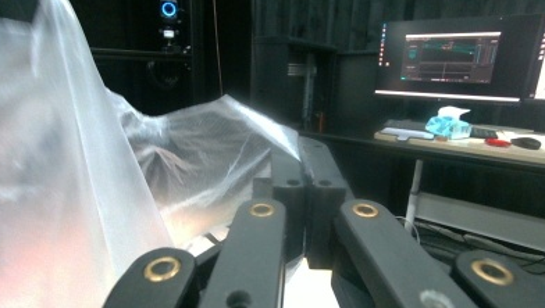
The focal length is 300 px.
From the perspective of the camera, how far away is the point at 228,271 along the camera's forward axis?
0.053 m

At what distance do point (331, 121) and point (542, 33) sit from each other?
1.143m

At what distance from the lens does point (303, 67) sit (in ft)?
6.603

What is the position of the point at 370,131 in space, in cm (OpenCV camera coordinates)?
(62.6, -14.7, 193.0)

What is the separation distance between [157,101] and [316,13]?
4.136 ft

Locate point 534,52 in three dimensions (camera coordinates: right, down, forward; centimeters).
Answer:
(102.6, -40.0, 117.6)

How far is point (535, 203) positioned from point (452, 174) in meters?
0.391

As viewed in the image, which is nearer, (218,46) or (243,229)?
(243,229)

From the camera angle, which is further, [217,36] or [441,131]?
[217,36]

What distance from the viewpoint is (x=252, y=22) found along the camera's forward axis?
4.489 feet

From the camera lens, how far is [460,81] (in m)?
1.337

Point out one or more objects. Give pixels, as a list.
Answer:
- film (82, 181)

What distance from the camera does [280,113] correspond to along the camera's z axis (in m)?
1.654

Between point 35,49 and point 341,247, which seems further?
point 35,49

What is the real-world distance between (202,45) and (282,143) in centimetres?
146.3

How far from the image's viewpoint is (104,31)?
118.6 centimetres

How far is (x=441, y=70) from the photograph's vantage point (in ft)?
4.491

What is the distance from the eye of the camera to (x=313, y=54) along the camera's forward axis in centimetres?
199.8
